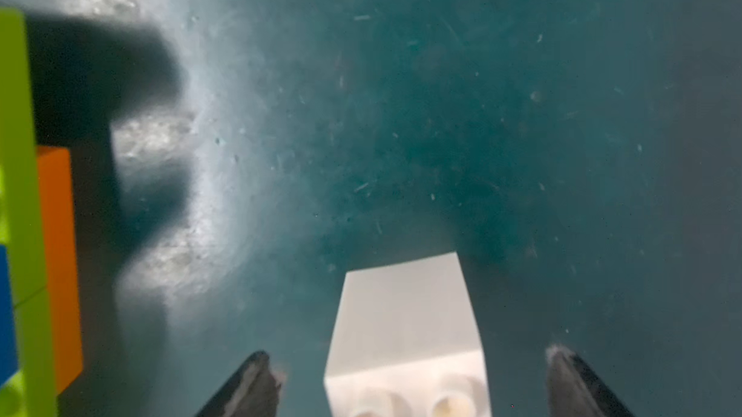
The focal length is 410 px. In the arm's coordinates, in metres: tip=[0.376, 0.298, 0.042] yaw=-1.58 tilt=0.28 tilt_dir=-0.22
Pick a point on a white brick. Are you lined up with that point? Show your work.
White brick: at (408, 381)
Going straight down, the gripper lands at: (416, 383)
Offset right in the image ≈ -0.003 m
Offset up in the image ≈ 0.010 m
Image right, in the arm's axes = (cos(yaw), sin(yaw)) = (cos(-1.58), sin(-1.58)) = (-0.009, -1.000)
Image up, in the arm's axes = (-sin(yaw), cos(yaw)) = (1.000, -0.009)
Move = offset right · image right + offset up · image up = -0.003 · (-0.009, -1.000) + 0.010 · (1.000, -0.009) = (0.010, 0.003) m
Goal = tip + move = (0.376, 0.298) + (0.010, 0.003) = (0.386, 0.301) m
Distance to move = √(0.010² + 0.003²) = 0.010 m
Lined up (within 0.02 m)? 0.010 < 0.02, so yes
